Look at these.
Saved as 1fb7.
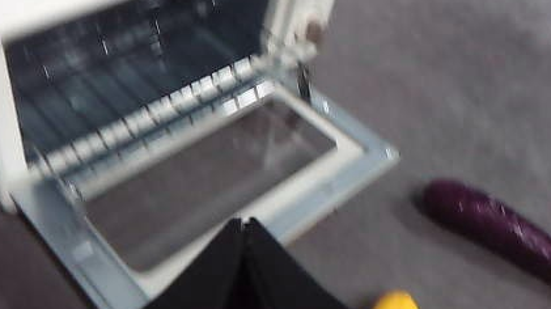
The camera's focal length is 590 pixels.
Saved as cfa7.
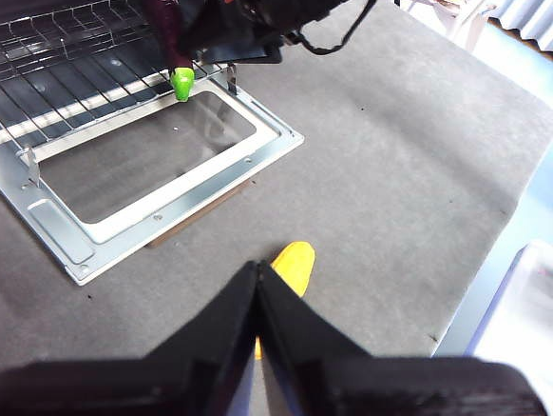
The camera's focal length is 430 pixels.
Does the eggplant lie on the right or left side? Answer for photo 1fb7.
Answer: Right
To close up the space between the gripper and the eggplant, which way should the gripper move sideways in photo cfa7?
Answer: Left
